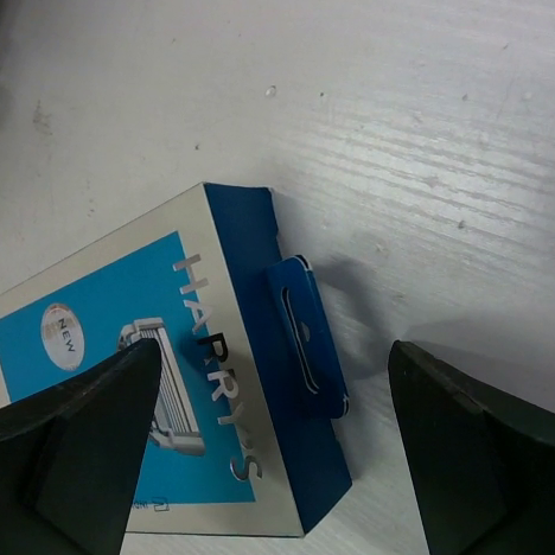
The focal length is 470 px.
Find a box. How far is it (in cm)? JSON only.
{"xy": [244, 459], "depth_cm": 14.7}
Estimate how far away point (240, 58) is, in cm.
17.2
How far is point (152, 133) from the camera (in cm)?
19.9
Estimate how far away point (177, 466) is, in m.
0.17
